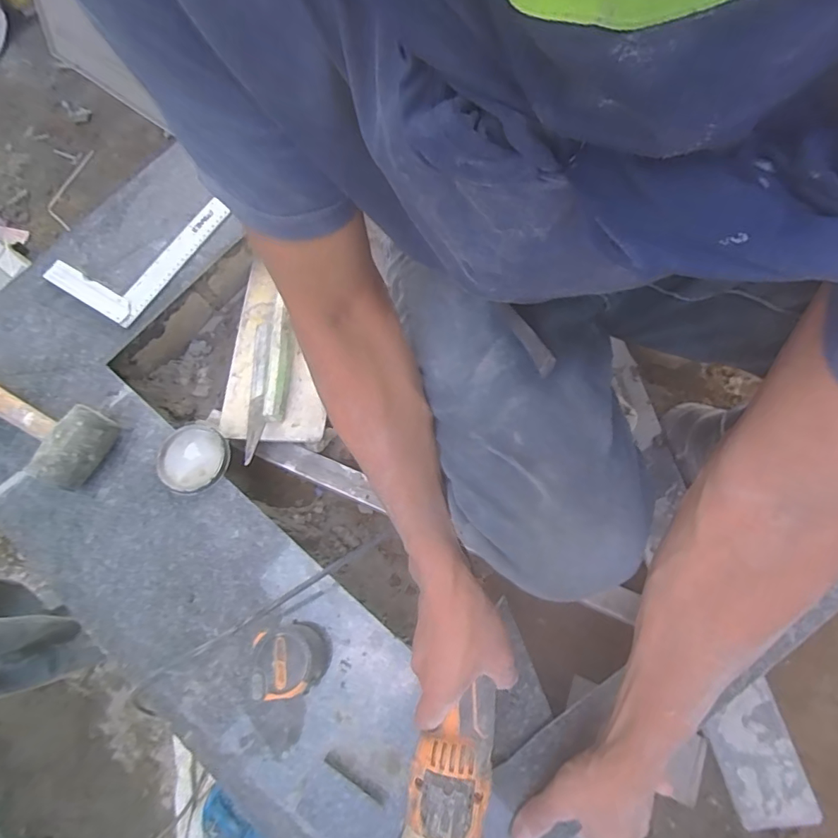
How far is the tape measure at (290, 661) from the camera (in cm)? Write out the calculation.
Edge pixels: (250, 660), (331, 660)
Actual span ~ 8.5 cm
Apparent span = 331 - 250 = 81 px
Focal length ~ 470 px
Depth = focal length * actual span / apparent span = 470 * 8.5 / 81 = 49.3 cm
